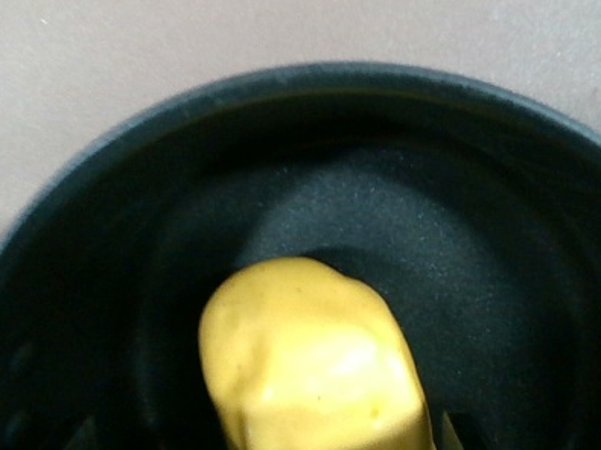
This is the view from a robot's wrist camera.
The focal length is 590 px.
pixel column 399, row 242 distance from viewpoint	19.0 cm
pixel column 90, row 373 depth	17.8 cm
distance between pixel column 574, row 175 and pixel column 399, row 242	7.9 cm
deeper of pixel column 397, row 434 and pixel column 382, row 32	pixel column 382, row 32
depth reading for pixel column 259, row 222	19.4 cm
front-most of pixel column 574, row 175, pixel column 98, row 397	pixel column 574, row 175
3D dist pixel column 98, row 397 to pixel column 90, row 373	1.0 cm
